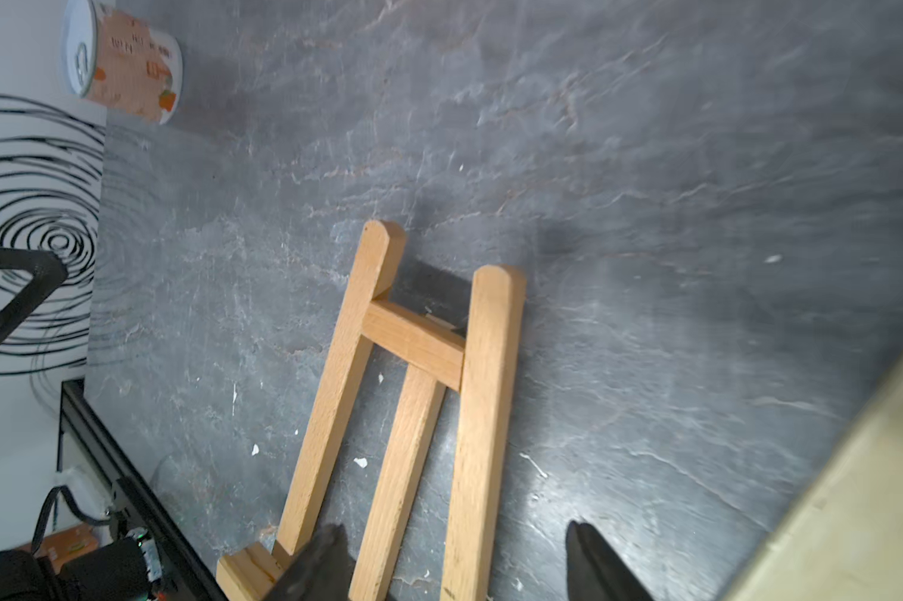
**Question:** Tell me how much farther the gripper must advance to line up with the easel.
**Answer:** About 8.1 centimetres

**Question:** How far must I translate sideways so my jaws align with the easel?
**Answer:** 0.4 centimetres to the right

